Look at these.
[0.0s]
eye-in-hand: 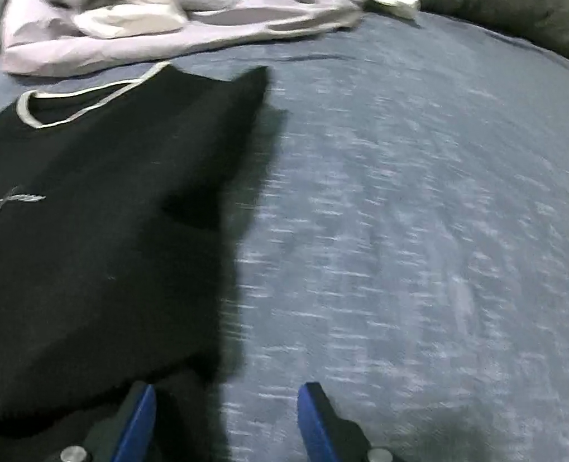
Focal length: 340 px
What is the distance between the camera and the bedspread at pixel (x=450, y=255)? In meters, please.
Somewhere near 0.168 m.
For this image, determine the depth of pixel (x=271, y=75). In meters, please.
Somewhere near 0.300 m.
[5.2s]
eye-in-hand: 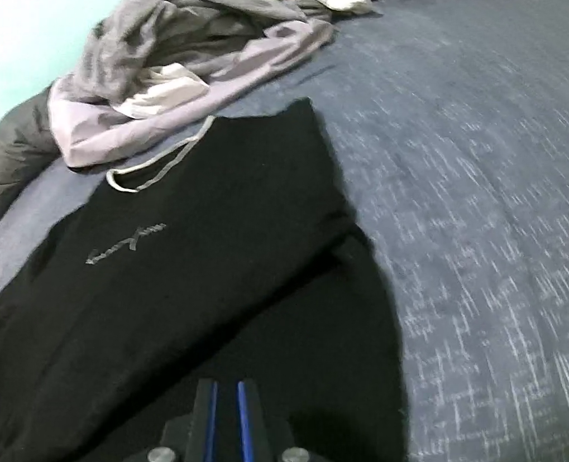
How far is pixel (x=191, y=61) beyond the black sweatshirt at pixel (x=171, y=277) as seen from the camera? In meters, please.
About 0.269 m.
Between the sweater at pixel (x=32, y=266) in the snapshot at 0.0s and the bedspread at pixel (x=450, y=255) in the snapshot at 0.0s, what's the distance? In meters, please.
Roughly 0.222 m.
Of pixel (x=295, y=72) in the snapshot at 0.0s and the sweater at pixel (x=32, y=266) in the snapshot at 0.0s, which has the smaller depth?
Closer: the sweater at pixel (x=32, y=266) in the snapshot at 0.0s
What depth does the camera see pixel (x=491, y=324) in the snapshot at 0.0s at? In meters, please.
It's 0.143 m away.
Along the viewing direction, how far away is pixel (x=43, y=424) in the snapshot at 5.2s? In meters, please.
It's 0.191 m away.
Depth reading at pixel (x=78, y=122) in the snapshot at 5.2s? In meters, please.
Around 0.492 m.
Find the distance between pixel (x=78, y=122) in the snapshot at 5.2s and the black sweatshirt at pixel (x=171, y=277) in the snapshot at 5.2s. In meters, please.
Around 0.424 m, point to point.
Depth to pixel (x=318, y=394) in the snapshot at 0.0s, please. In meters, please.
Around 0.102 m.
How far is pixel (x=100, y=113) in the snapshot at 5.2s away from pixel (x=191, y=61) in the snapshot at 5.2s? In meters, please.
Estimated: 0.172 m.
